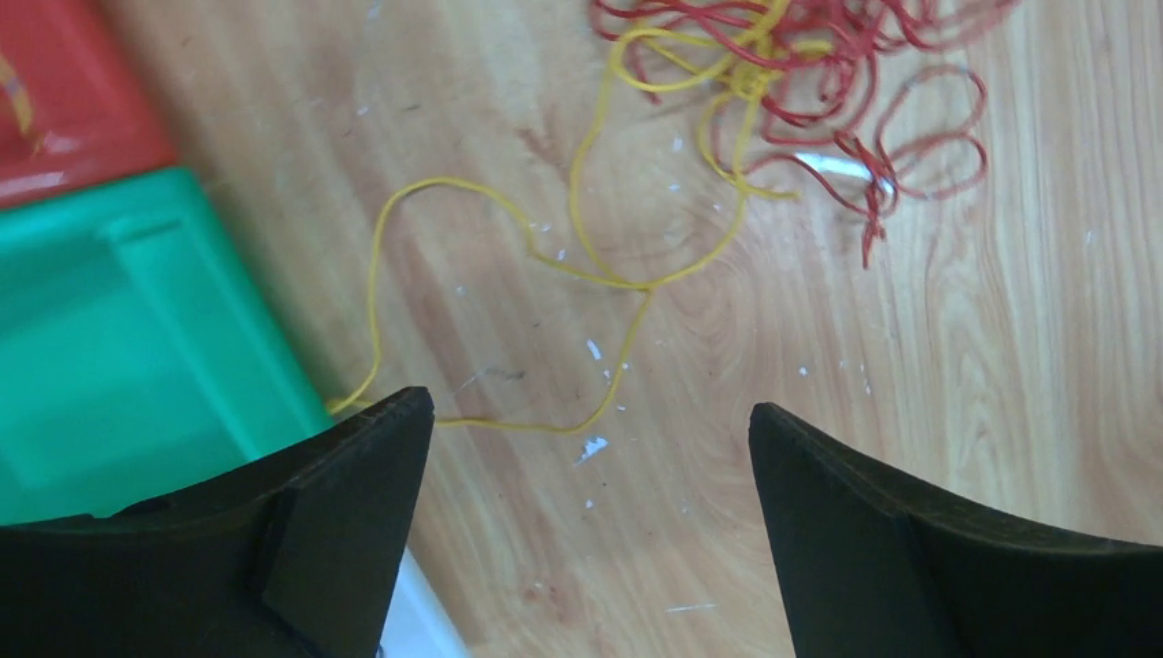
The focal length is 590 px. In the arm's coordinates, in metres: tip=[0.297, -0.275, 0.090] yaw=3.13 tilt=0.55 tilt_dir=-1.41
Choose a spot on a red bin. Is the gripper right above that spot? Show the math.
Red bin: pixel (82, 133)
Spot straight below the gripper: (613, 319)
Gap right in the picture ≈ -0.147 m
Gap up in the picture ≈ 0.063 m
Picture right, in the arm's axes = (cos(yaw), sin(yaw)) = (cos(3.13), sin(3.13)) = (-1.000, 0.012)
Picture up, in the arm's axes = (-sin(yaw), cos(yaw)) = (-0.012, -1.000)
Move = gap right × picture right + gap up × picture up = -0.147 × (-1.000, 0.012) + 0.063 × (-0.012, -1.000) = (0.146, -0.065) m
New position = tip + move = (0.297, -0.275) + (0.146, -0.065) = (0.443, -0.340) m
Distance to move = √(0.146² + (-0.065)²) = 0.160 m
Lined up (within 0.02 m)? 0.160 ≥ 0.02, so no
